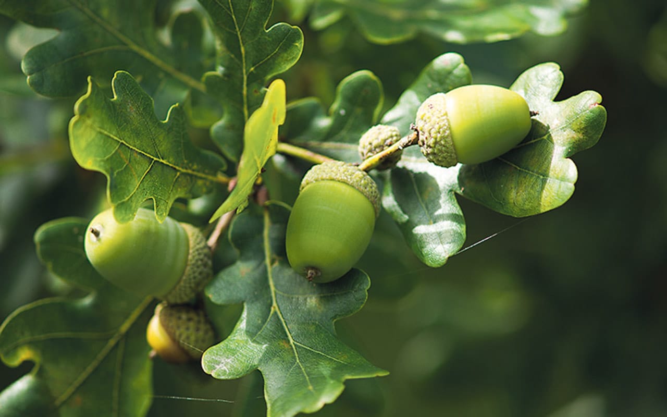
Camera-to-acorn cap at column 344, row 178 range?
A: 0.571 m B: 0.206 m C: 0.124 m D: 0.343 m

B

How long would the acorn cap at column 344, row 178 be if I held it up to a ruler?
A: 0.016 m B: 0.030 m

A

